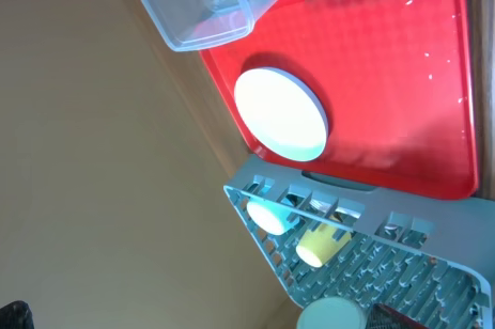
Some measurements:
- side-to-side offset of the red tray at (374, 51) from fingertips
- Right: 7.8in
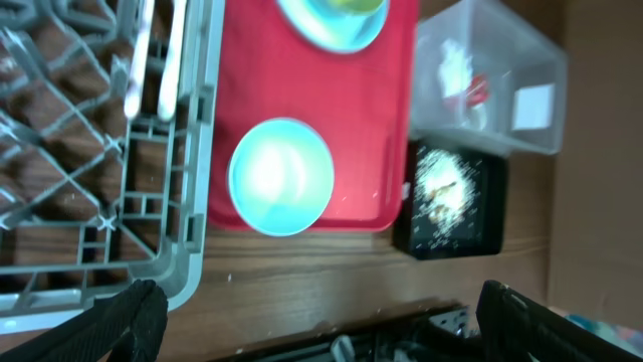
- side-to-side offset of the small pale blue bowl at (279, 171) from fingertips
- Left: 1.8in
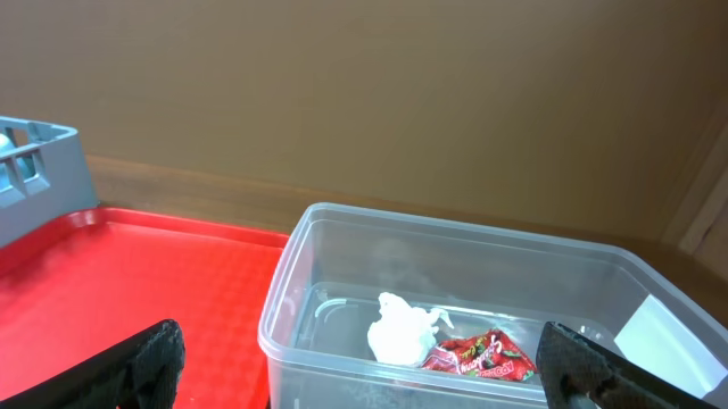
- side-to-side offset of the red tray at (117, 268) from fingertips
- Left: 9.9in
